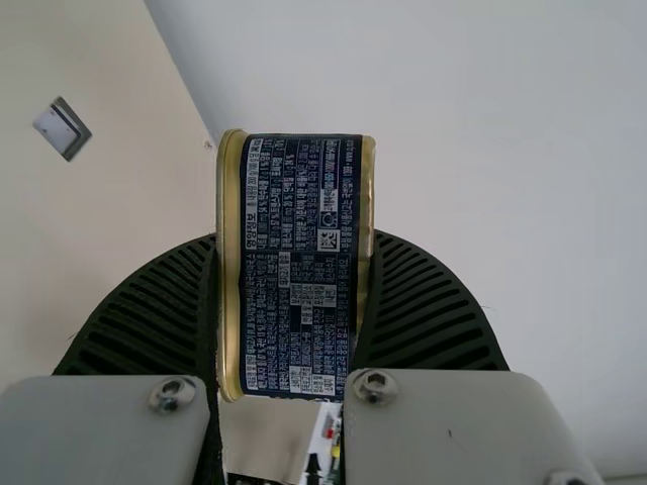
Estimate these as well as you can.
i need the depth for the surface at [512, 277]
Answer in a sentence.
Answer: From the viewpoint of this photo, the surface at [512, 277] is 900mm away.
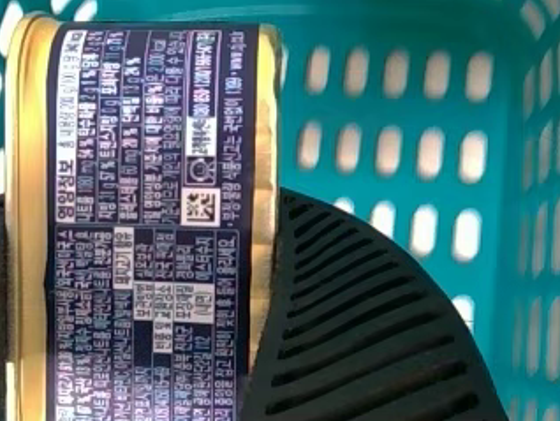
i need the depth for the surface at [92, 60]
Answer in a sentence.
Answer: From the viewpoint of this photo, the surface at [92, 60] is 117mm away.
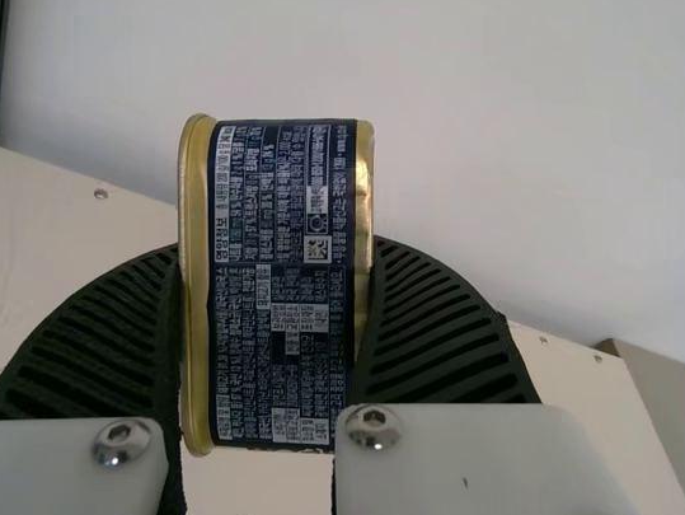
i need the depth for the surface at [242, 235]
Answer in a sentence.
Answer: From the viewpoint of this photo, the surface at [242, 235] is 112mm away.
